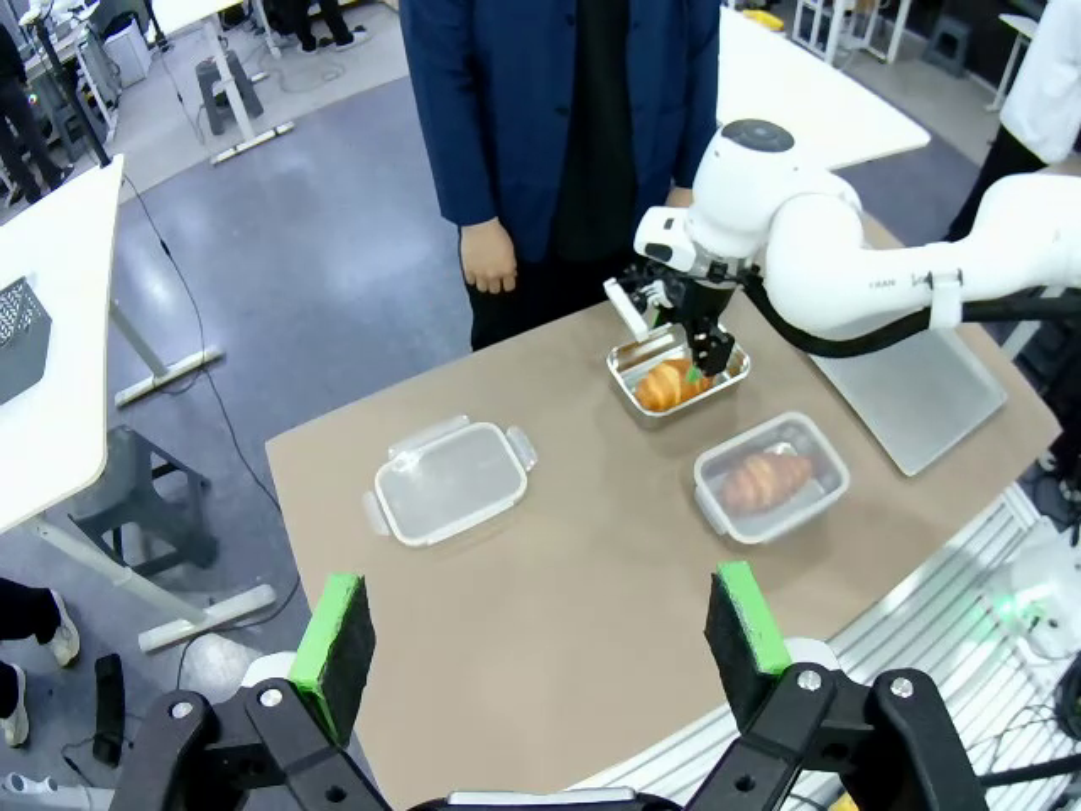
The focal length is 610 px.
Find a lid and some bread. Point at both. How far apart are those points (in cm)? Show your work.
Lid: pixel (801, 477), depth ≈ 76.4 cm
Bread: pixel (662, 389), depth ≈ 81.9 cm
Offset in the image plane ≈ 21.6 cm
Depth offset = 81.9 − 76.4 = 5.5 cm
Distance = √(offset in the image plane² + depth offset²) = √(21.6² + 5.5²) = 22.3 cm
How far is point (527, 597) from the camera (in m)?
0.715
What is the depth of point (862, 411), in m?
0.832
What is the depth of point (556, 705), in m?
0.645
